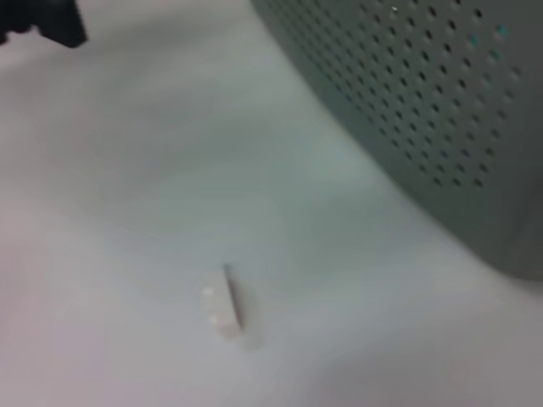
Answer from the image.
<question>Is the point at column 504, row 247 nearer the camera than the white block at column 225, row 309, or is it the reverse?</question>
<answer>point at column 504, row 247</answer>
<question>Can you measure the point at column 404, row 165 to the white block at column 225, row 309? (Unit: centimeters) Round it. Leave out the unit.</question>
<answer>12</answer>
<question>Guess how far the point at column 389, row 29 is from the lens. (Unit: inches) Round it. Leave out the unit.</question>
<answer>8</answer>
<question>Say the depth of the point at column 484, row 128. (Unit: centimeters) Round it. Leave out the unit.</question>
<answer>20</answer>
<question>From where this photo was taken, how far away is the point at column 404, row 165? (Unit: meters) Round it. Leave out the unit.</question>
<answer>0.27</answer>
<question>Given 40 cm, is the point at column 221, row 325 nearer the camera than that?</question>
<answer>Yes</answer>
